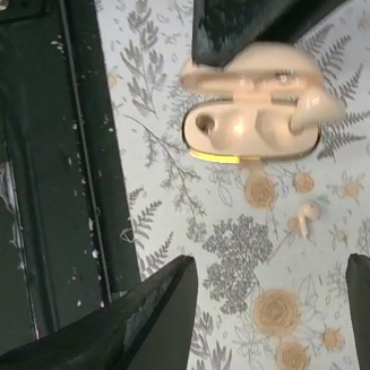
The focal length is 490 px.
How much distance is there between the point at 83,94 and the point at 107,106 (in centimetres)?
2.5

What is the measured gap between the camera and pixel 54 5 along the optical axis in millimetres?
476

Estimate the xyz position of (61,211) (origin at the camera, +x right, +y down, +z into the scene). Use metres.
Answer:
(-0.104, 0.023, 0.449)

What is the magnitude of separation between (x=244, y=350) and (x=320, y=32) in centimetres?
29.5

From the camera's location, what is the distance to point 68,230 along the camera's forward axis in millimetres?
446

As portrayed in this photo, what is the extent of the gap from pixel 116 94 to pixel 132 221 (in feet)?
0.38

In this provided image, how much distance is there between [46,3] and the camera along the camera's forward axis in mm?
477

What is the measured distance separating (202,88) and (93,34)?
0.32 m

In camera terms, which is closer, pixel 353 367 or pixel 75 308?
pixel 353 367

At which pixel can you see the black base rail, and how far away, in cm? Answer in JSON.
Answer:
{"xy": [16, 153], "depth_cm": 45.9}

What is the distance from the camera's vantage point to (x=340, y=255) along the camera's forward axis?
414 mm

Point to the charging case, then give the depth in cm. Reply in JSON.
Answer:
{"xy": [254, 114], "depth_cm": 18.2}

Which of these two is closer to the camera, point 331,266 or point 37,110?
point 331,266

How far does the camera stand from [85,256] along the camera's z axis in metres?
0.44

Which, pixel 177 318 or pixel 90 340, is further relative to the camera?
pixel 177 318

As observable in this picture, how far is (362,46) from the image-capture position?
1.436 ft

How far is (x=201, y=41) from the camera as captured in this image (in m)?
0.17

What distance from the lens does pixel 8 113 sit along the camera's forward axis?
466 millimetres

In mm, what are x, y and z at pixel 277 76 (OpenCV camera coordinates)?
(33, -39, 174)
